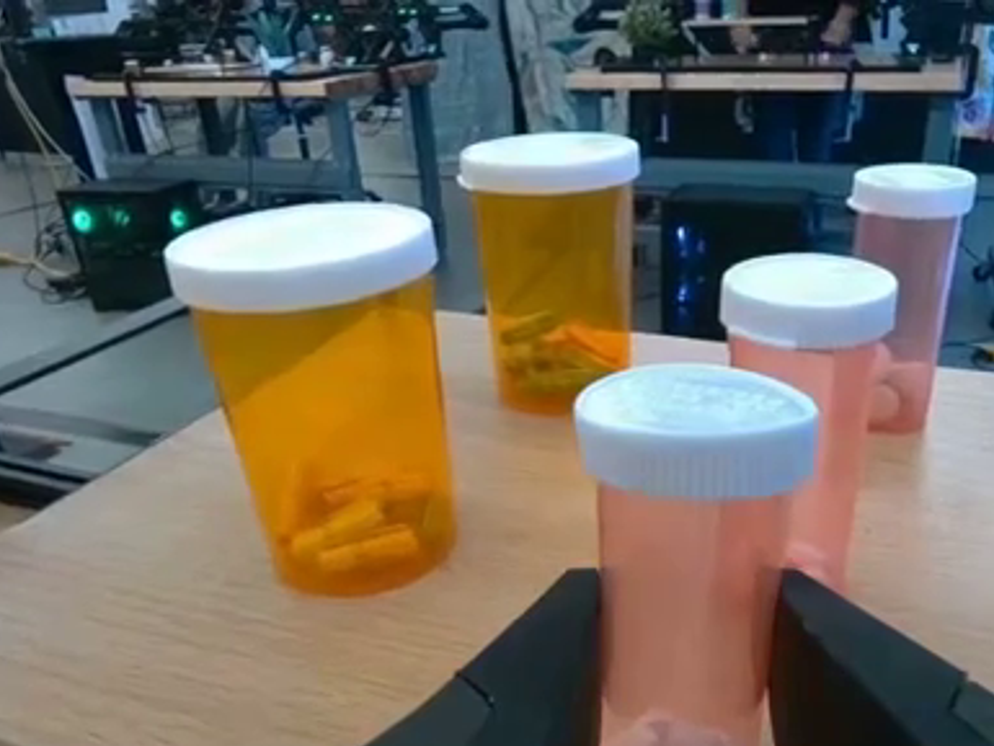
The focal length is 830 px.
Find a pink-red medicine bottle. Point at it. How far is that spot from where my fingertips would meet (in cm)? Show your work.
Where the fingertips would meet: at (686, 601), depth ≈ 10.9 cm
Pink-red medicine bottle: at (912, 197), depth ≈ 18.8 cm
Forward = object depth - fingertip depth = 18.8 - 10.9 = 7.9 cm
Right of the fingertips ≈ 5.9 cm
Down from the fingertips ≈ -7.8 cm
Straight-line distance = √(forward² + right² + down²) = √(7.9² + 5.9² + (-7.8)²) = 12.6 cm
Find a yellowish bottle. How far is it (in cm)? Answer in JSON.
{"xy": [305, 285], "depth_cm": 13.4}
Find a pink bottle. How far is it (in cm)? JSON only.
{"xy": [695, 429], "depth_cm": 8.3}
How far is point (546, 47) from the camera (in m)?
4.060
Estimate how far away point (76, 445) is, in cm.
236.2
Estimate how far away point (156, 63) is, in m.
3.384
